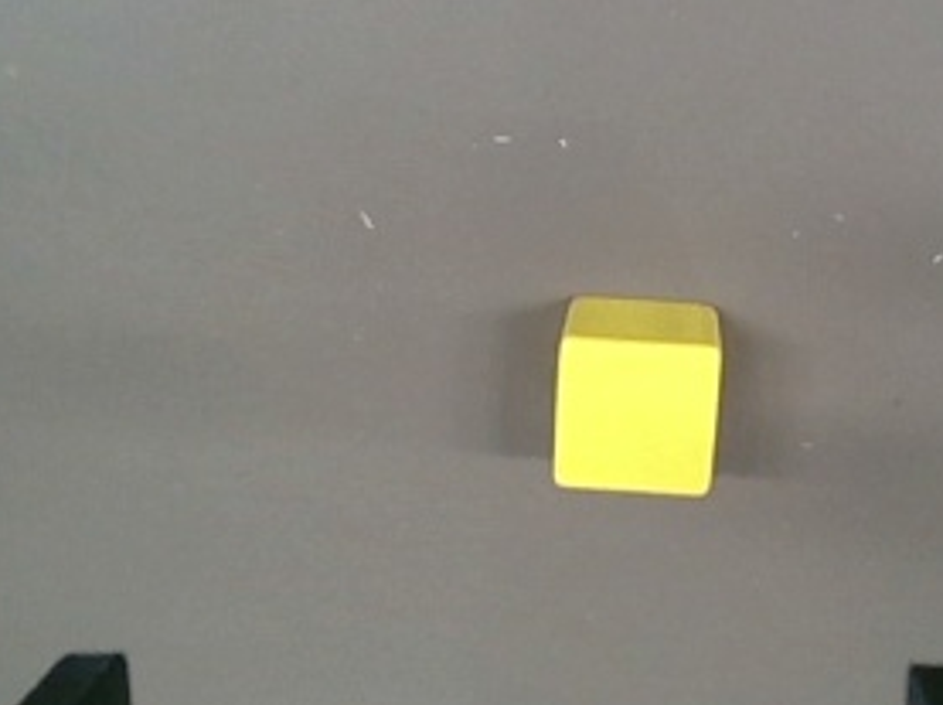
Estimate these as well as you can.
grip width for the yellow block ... 1.9 in.
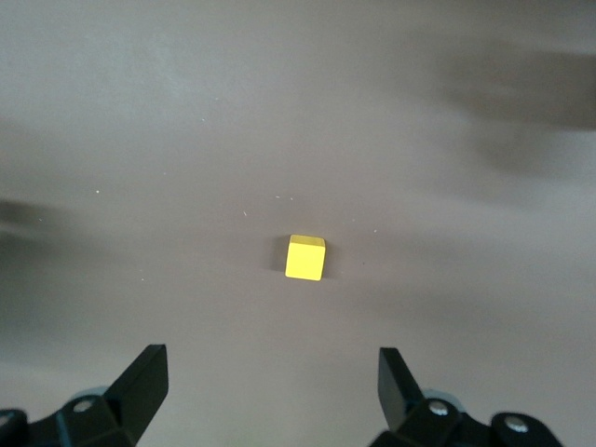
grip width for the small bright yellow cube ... 1.9 in.
